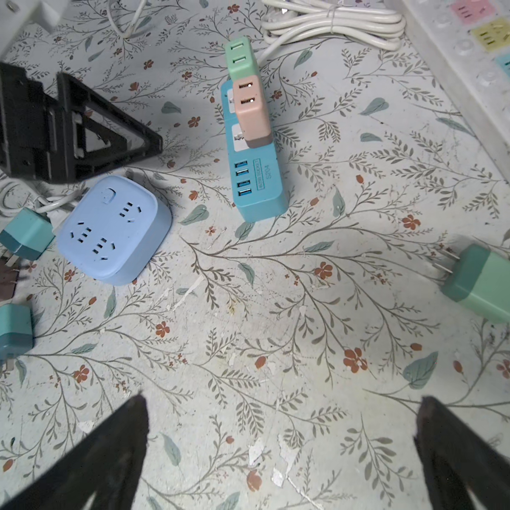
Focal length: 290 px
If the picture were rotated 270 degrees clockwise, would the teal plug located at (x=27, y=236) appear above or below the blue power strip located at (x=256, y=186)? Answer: Below.
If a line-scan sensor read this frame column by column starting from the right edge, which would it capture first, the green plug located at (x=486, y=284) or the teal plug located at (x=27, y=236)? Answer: The green plug.
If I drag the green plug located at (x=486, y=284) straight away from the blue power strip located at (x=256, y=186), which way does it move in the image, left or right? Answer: Right.
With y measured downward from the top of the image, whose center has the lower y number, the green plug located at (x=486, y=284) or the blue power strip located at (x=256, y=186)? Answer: The blue power strip.
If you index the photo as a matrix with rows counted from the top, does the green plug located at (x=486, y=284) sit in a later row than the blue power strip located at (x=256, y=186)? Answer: Yes.
